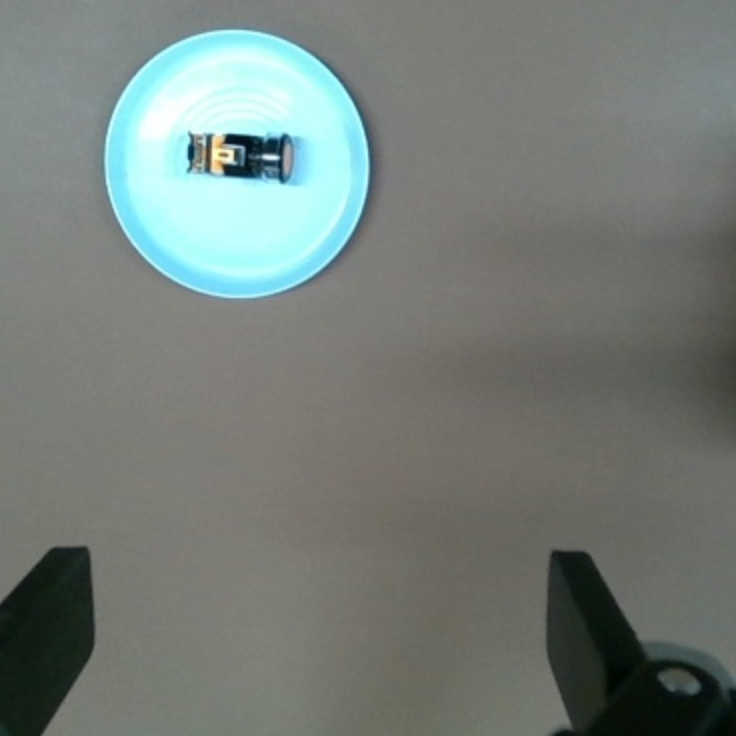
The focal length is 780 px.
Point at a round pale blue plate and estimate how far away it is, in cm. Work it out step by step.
Position in the image: (227, 237)
Edges: (238, 31), (238, 297)
Size in the image = 297 - 31 = 266 px
True size ≈ 18.6 cm
Distance from the camera = focal length * true size / size in the image = 780 * 18.6 / 266 = 54.5 cm
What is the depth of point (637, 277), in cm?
57.0
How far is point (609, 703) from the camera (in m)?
0.104
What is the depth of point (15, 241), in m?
0.572
